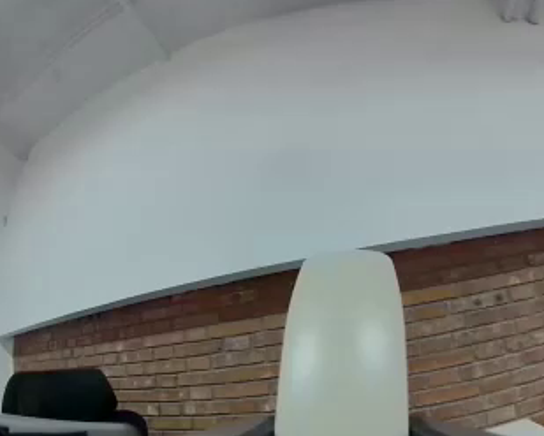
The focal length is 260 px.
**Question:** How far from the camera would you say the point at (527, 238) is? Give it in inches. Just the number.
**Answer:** 28.9

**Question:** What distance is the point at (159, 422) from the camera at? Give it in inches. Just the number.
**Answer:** 36.8

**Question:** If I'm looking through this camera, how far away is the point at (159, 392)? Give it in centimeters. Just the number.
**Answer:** 99.4

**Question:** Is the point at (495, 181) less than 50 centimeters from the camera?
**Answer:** No.

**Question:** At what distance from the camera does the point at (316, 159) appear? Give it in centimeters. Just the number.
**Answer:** 102.4

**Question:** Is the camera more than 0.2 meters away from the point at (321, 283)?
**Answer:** No.

